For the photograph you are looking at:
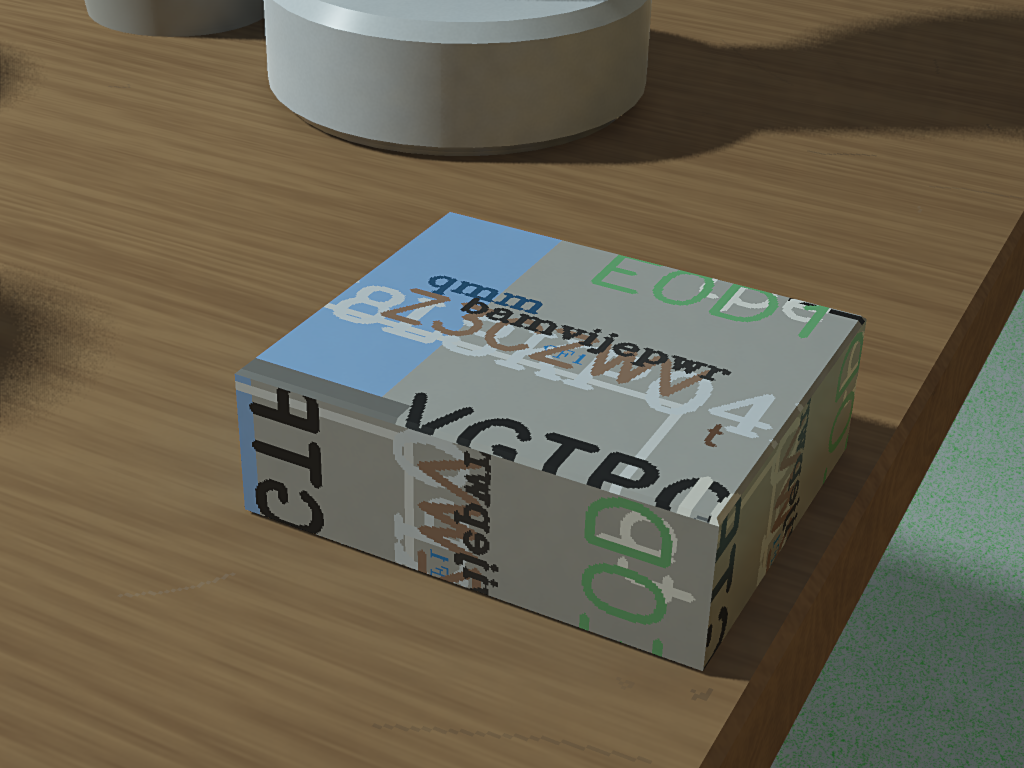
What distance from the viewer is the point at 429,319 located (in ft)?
0.918

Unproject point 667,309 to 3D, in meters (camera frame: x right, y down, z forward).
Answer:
(0.027, -0.013, 0.285)

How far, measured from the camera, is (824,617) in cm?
27.8

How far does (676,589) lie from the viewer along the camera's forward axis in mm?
241

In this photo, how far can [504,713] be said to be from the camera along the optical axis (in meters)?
0.238

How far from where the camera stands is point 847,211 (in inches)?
15.31

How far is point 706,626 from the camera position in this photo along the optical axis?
242 mm

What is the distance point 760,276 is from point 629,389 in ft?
0.349

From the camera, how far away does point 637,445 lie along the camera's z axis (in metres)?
0.248

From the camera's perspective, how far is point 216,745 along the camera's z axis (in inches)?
9.11

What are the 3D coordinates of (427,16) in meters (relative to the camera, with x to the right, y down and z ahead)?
(-0.021, -0.090, 0.396)

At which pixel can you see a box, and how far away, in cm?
[555, 428], 25.1 cm

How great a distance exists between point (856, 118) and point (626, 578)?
0.232 m

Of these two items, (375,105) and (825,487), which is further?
(375,105)

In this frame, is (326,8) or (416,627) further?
(326,8)

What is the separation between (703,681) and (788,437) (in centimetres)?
4.1

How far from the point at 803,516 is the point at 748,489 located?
0.145ft

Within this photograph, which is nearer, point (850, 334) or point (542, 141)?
point (850, 334)
